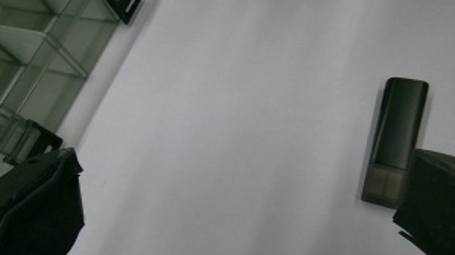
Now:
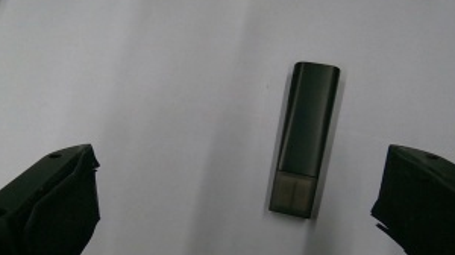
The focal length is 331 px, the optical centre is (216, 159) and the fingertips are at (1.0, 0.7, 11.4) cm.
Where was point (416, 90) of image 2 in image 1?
out of view
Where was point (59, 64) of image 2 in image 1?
[182, 77]
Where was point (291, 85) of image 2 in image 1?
[384, 97]
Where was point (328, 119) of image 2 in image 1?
[418, 123]
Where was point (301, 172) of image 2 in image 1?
[393, 165]
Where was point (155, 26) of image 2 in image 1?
[263, 51]
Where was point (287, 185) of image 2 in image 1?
[380, 176]
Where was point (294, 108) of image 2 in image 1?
[387, 113]
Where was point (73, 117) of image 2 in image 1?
[189, 117]
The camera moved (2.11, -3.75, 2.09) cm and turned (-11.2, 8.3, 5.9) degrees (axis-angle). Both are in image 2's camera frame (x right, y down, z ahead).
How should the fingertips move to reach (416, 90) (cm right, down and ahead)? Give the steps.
In image 1: out of view, so can't triangulate
Depth by eye ≈ 13.4 cm
Right of the camera = (x - centre x) × depth / focal length = (416 - 216) × 13.4 / 331 = 8.1 cm
Down from the camera = (y - centre y) × depth / focal length = (90 - 159) × 13.4 / 331 = -2.8 cm
Offset = (right, down, depth) - fingertips = (8.1, -2.8, 13.4) - (1.0, 0.7, 11.4) = (7.1, -3.5, 2.0) cm
If I closed now, would that point be between the fingertips? no
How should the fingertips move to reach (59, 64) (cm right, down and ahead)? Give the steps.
In image 1: (182, 77)
Lens distortion: small
Without the rotation = (182, 77) rotated by (11.2, -8.3, -5.9) degrees = (115, 7)
Shift in y = 7 - 64 = -57 px
Pixels from centre = 7 - 159 = -152 px
Depth = (focal length × move down - pixels from centre × move ahead) / shift = (331 × (-3.75) - (-152) × 2.09) / (-57) = (-1241.25 - (-317.68)) / (-57) = -923.57 / (-57) = 16.2 cm
Right of the camera = (x - centre x) × depth / focal length = (59 - 216) × 16.2 / 331 = -7.7 cm
Down from the camera = (y - centre y) × depth / focal length = (64 - 159) × 16.2 / 331 = -4.6 cm
Offset = (right, down, depth) - fingertips = (-7.7, -4.6, 16.2) - (1.0, 0.7, 11.4) = (-8.7, -5.3, 4.8) cm
If I closed now, would that point be between the fingertips? no
